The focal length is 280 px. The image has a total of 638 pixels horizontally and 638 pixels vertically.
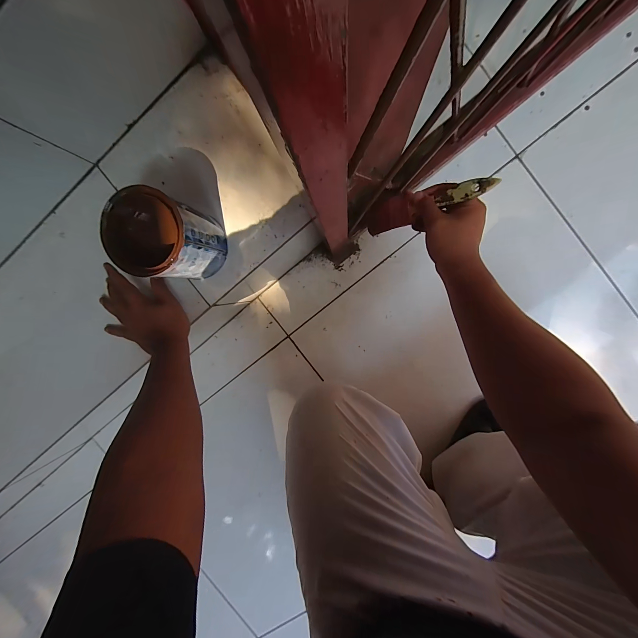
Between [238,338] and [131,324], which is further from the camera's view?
[238,338]

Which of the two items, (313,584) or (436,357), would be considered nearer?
(313,584)

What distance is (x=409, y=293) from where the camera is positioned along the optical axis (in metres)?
0.613

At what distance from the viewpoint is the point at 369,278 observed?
61.1 centimetres

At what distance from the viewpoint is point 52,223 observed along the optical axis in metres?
0.462

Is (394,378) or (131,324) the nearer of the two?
(131,324)

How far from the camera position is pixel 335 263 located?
0.612 meters

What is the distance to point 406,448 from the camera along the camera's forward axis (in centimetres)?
45.5

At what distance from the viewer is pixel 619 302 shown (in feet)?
1.832

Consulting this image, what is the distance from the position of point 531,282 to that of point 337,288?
0.408 meters

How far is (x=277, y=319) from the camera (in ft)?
2.118

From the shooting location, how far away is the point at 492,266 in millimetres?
605

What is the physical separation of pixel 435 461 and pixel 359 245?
1.639 feet

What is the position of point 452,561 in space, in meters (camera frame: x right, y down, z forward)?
(0.156, 0.283, 0.323)

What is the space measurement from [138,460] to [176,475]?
1.61 inches

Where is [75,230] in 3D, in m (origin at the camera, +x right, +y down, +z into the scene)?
(-0.424, -0.154, 0.479)

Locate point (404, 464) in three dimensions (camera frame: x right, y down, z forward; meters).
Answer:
(0.130, 0.221, 0.421)

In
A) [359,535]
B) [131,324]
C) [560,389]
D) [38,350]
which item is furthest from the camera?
[38,350]

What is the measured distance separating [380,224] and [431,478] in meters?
0.548

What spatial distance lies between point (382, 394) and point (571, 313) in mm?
428

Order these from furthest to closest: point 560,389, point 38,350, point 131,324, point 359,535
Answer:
point 38,350 > point 131,324 > point 359,535 > point 560,389

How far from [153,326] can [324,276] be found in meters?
0.347

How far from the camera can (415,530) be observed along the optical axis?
34.9cm
